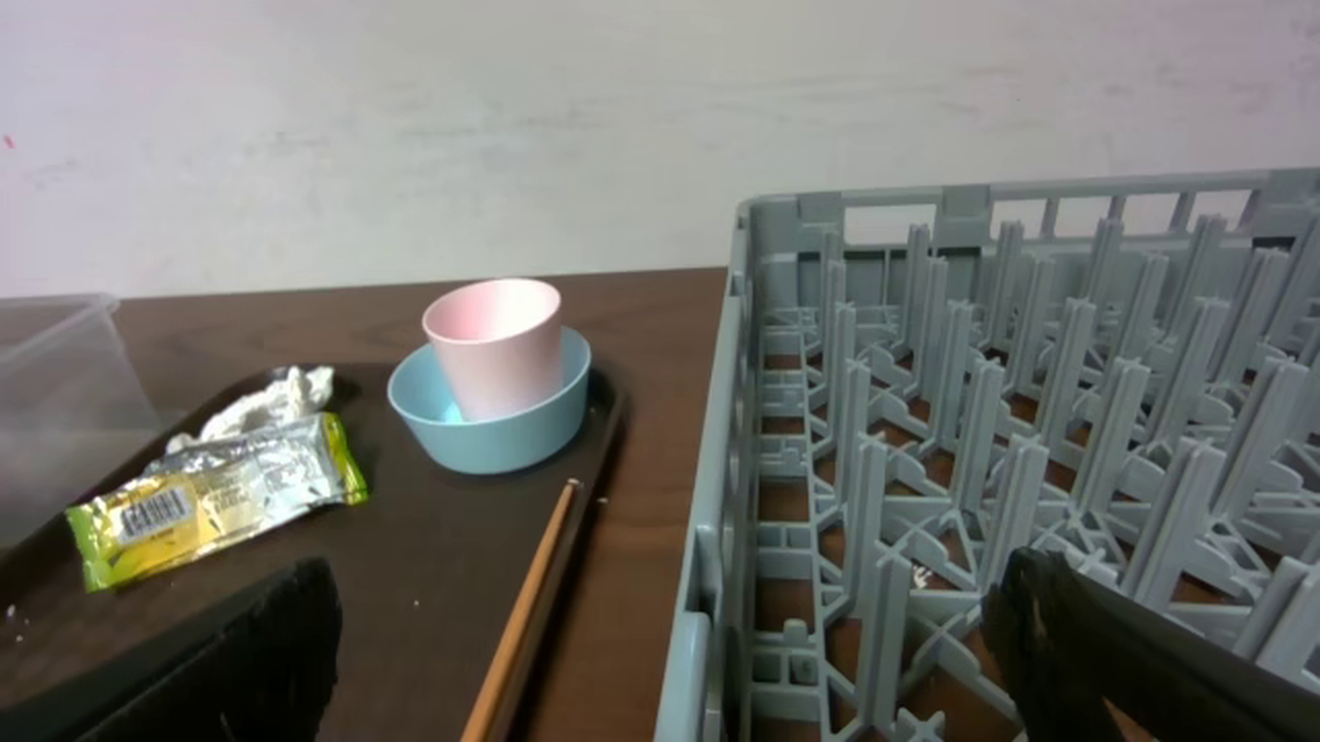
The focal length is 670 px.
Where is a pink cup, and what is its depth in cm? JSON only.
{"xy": [506, 301], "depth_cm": 39.0}
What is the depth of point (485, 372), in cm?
34.9
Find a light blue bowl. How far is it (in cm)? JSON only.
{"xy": [491, 446], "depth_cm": 36.0}
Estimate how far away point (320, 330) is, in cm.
57.7
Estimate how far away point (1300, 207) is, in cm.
41.0
